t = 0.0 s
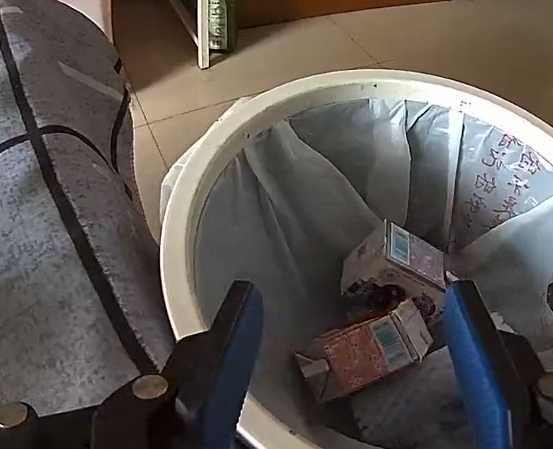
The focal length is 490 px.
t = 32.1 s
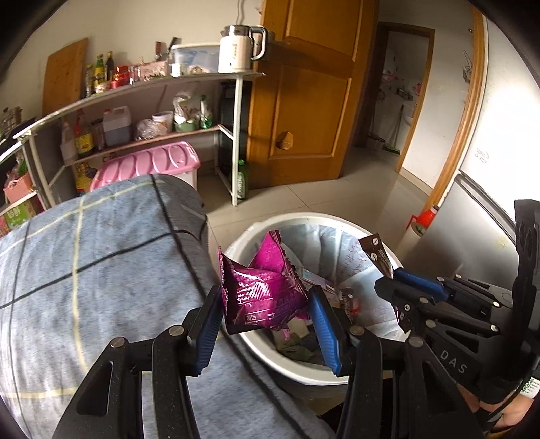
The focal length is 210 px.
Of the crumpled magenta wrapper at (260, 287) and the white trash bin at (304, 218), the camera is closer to the crumpled magenta wrapper.
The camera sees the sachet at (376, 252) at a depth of 168 mm.
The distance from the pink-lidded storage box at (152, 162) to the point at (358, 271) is 960 mm.
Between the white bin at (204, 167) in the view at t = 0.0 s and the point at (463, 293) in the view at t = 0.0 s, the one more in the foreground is the point at (463, 293) in the view at t = 0.0 s.
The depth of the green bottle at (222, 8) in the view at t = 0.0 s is 1032 mm.
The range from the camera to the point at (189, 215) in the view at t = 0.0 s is 210 mm.
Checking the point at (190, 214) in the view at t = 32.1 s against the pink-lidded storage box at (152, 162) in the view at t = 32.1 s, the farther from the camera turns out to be the pink-lidded storage box at (152, 162) in the view at t = 32.1 s.
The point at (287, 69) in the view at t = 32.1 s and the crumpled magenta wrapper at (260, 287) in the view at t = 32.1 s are 1172 mm apart.
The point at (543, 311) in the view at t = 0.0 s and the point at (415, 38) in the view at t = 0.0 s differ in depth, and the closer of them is the point at (543, 311) in the view at t = 0.0 s.
